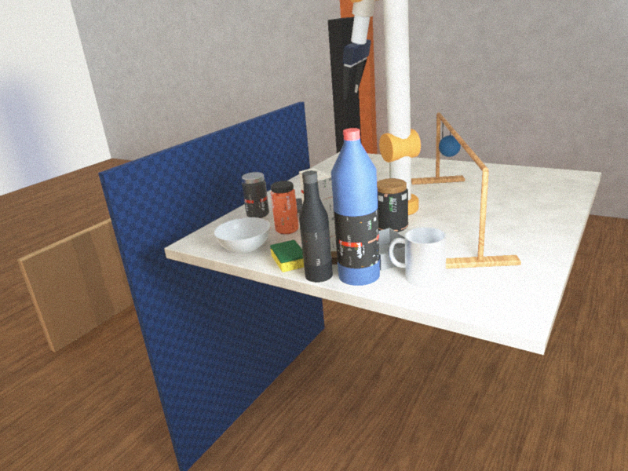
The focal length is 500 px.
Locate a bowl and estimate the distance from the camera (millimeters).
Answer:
[242,232], 1285 millimeters

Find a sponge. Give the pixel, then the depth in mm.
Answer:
(287,255), 1121 mm

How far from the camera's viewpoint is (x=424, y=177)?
1.570 metres

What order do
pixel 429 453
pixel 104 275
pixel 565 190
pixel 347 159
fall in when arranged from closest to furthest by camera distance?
pixel 347 159
pixel 565 190
pixel 429 453
pixel 104 275

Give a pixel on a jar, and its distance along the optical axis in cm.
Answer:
[392,204], 121.2 cm

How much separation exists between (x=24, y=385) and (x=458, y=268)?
81.07 inches

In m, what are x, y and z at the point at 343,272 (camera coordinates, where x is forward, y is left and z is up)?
(1.037, -0.061, -0.075)

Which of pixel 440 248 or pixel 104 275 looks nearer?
pixel 440 248

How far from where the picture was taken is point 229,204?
170.9cm

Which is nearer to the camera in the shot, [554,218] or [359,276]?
[359,276]

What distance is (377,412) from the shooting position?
1.909m

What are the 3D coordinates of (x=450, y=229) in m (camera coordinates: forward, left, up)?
(1.240, -0.335, 0.014)

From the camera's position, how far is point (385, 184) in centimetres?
123.0

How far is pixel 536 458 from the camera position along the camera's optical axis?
1663 millimetres

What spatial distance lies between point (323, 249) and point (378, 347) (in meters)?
1.348

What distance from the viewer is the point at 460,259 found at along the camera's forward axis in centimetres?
107.3

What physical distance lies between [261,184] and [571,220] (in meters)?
0.790

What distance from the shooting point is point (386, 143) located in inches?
50.61

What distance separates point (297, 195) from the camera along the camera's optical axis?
155.3cm

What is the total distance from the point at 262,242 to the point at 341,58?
1.639 m
